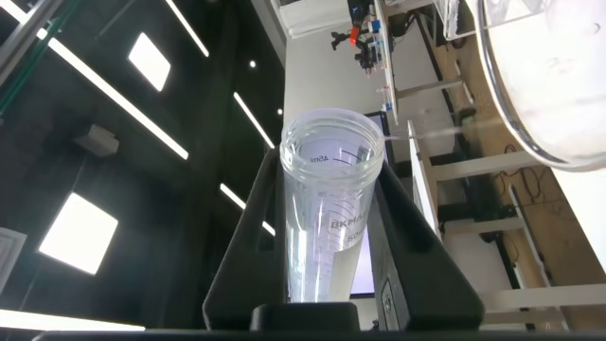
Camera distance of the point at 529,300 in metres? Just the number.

1.16

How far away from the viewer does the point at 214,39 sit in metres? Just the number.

6.09

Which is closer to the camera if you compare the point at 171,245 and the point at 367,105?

point at 367,105

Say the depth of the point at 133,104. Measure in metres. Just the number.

4.32

